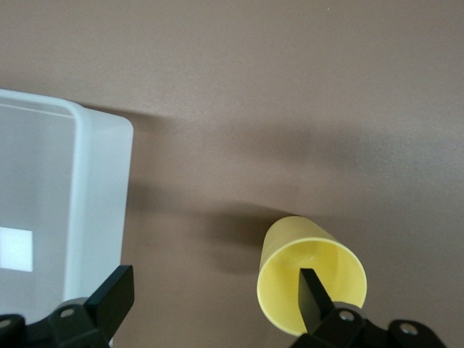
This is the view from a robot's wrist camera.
Prompt: How far sideways must you move the gripper to be aligned with the bright yellow round cup?
A) left by 99 mm
B) right by 99 mm
Response: B) right by 99 mm

Prompt: What's the remaining forward stroke to the bright yellow round cup?
A) 73 mm
B) 158 mm
C) 107 mm
D) 49 mm
Response: A) 73 mm

